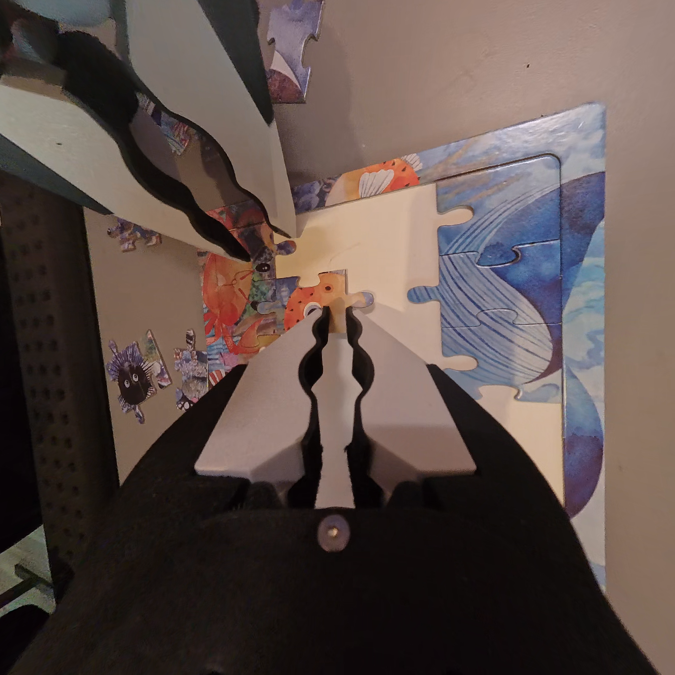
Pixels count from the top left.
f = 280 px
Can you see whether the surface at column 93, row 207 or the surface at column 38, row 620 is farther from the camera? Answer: The surface at column 38, row 620
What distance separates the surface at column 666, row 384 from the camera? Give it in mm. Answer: 107 mm
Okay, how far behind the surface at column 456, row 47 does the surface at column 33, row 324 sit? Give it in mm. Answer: 127 mm
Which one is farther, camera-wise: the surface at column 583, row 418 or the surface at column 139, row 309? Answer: The surface at column 139, row 309
